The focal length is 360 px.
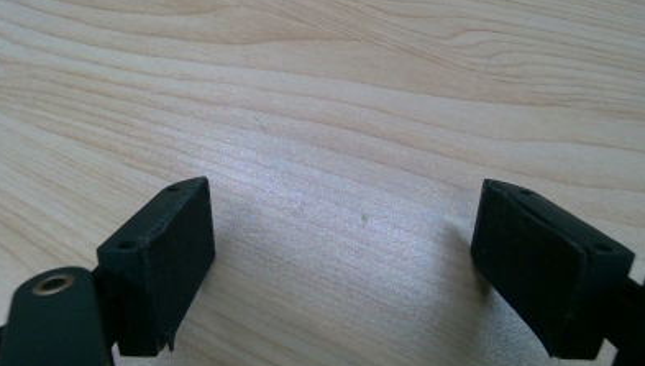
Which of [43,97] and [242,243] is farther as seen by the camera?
[43,97]

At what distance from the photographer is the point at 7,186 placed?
110 mm

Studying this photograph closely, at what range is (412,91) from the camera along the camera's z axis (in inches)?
5.21

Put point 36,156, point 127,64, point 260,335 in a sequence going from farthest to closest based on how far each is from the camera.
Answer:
point 127,64, point 36,156, point 260,335

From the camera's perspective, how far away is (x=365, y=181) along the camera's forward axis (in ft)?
0.372

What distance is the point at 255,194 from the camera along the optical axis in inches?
4.34

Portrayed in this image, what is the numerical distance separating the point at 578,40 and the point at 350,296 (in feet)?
0.462

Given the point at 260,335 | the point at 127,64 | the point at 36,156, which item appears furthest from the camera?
the point at 127,64

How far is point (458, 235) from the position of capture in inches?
4.15

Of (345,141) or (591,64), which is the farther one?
(591,64)

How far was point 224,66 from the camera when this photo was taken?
0.136 meters

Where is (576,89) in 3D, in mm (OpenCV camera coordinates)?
(95, -35, 134)

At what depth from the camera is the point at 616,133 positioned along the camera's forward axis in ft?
0.410

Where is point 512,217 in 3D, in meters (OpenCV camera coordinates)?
(0.040, 0.007, 0.076)

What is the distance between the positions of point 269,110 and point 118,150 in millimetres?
52

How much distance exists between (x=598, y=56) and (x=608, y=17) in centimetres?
2.7

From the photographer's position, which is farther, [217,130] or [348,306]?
[217,130]

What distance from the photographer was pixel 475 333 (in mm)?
92

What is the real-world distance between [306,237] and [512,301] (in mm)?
54

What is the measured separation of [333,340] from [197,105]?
90 mm

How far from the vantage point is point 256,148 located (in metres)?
0.118

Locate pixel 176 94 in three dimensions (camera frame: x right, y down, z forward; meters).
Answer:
(-0.053, -0.032, 0.129)

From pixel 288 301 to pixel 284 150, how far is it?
49 millimetres
